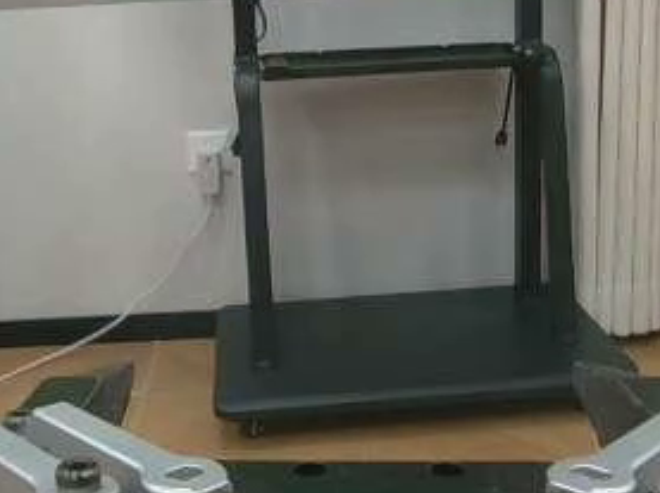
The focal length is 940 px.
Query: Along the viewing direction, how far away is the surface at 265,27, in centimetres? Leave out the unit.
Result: 174.2
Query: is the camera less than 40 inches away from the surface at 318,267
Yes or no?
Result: No.
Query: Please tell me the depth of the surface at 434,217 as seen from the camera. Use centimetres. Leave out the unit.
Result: 188.3
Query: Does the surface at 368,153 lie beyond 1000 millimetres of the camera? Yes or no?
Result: Yes.
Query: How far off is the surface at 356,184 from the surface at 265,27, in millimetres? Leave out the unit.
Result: 357
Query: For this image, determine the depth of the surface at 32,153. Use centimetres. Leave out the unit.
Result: 179.1
